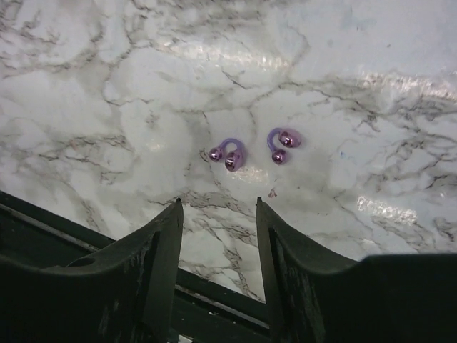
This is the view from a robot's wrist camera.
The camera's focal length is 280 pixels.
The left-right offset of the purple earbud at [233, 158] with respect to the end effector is 0.9 cm right.
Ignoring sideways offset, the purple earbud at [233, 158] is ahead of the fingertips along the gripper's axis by 7.6 cm.
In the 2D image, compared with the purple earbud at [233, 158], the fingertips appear lower.
